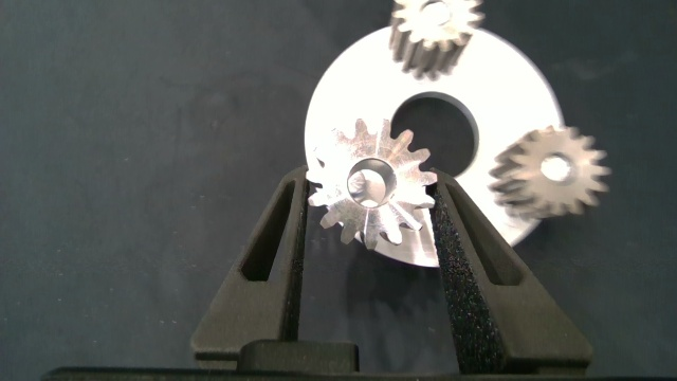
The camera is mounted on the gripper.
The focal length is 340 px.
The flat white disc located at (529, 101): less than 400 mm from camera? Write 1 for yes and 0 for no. 1
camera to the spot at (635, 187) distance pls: ~194 mm.
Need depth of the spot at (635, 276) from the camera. ~186 mm.
